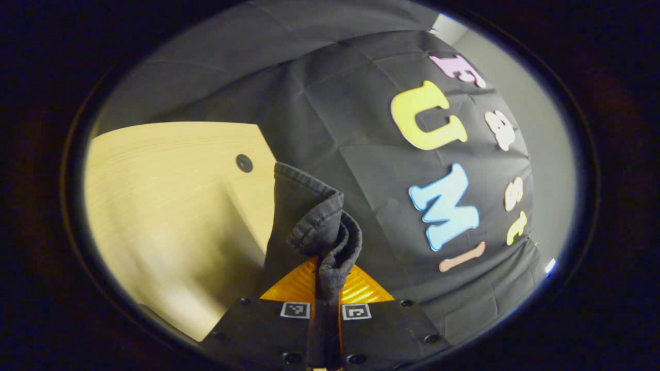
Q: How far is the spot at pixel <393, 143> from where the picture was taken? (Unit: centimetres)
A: 62.2 centimetres.
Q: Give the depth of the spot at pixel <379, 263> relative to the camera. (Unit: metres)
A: 0.717 metres.
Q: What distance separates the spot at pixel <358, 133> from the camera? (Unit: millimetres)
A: 650 millimetres.
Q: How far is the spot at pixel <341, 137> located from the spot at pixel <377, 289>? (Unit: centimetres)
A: 67.0 centimetres.
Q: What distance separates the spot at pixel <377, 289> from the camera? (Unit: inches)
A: 3.1 inches.
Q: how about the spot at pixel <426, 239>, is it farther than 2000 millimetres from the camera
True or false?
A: False.
